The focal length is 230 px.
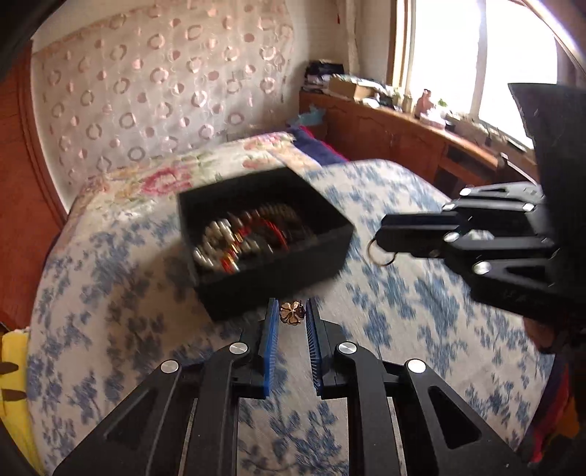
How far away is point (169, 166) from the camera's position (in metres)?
1.020

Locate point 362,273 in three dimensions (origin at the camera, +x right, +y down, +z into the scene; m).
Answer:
(0.067, 0.023, 0.211)

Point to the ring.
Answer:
[381,253]

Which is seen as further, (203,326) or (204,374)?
(203,326)

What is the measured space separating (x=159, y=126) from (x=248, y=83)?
84.4 centimetres

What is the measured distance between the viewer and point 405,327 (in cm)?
16.9

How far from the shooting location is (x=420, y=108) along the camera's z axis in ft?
3.683

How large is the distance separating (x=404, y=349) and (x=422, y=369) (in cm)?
11.1

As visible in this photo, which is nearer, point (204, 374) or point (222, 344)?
point (204, 374)

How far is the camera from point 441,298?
189mm

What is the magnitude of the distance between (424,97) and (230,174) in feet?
4.396

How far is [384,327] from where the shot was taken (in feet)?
0.558

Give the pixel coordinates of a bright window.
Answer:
(476, 55)

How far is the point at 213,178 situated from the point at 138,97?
1.256 meters

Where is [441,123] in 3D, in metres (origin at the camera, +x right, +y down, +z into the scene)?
(0.915, -0.774, 1.006)

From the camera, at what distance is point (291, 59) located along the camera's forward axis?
1530 mm

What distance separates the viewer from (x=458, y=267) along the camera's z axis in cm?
8.8

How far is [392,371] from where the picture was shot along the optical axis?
0.070 meters
